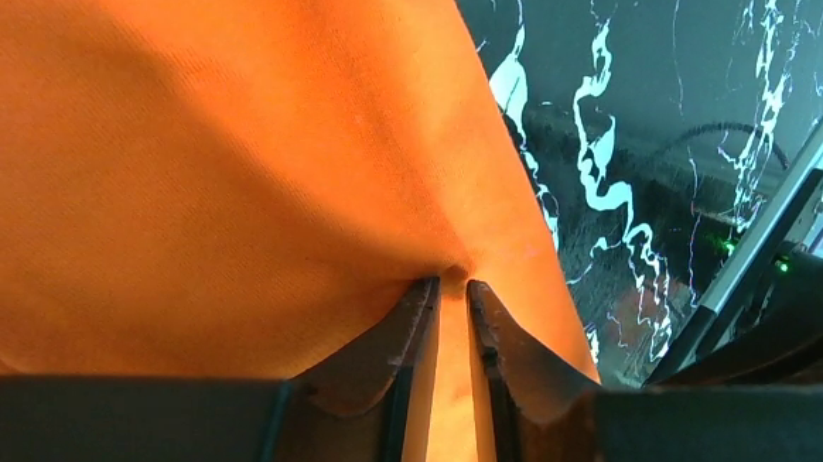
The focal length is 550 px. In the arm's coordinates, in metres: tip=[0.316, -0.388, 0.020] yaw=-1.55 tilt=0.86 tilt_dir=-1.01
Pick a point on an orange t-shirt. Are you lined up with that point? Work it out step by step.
Orange t-shirt: at (252, 133)
Going straight down, the gripper lands at: (447, 291)
Error right in the image ≈ -0.047 m
Error up in the image ≈ 0.054 m
Image right, in the arm's axes = (cos(yaw), sin(yaw)) = (cos(-1.55), sin(-1.55)) = (0.021, -1.000)
Image up, in the arm's axes = (-sin(yaw), cos(yaw)) = (1.000, 0.021)
Move = error right × image right + error up × image up = -0.047 × (0.021, -1.000) + 0.054 × (1.000, 0.021) = (0.053, 0.048) m
New position = tip + move = (0.316, -0.388) + (0.053, 0.048) = (0.369, -0.340) m
Distance to move = √(0.053² + 0.048²) = 0.072 m
Lined up (within 0.02 m)? 0.072 ≥ 0.02, so no
